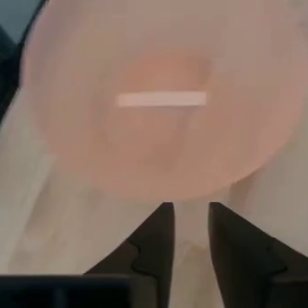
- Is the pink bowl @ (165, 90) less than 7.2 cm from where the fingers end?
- No.
